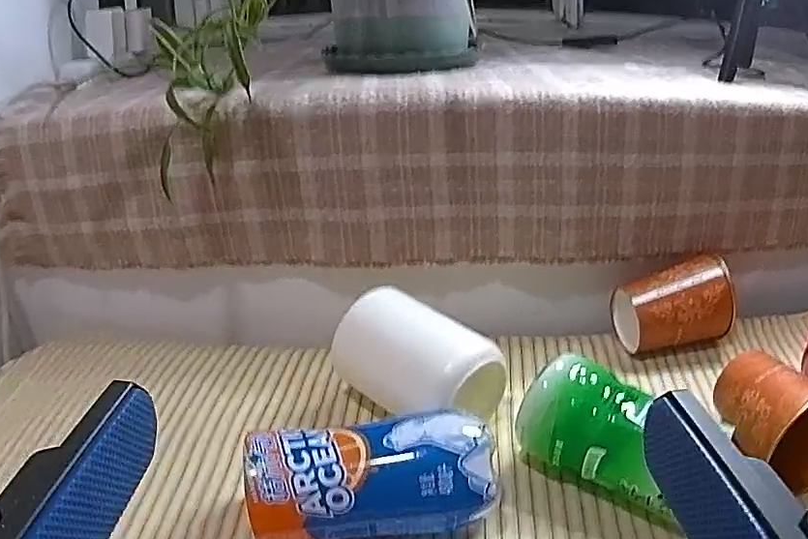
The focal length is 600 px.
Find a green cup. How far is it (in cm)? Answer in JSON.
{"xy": [586, 434], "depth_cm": 29.0}
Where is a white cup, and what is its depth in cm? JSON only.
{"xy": [417, 367], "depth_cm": 33.8}
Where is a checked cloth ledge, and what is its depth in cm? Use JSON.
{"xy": [490, 173], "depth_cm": 42.5}
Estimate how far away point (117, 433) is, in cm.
9.2
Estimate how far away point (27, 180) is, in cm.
43.2
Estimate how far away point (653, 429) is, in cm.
10.2
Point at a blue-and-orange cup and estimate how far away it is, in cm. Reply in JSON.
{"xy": [374, 483], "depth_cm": 26.1}
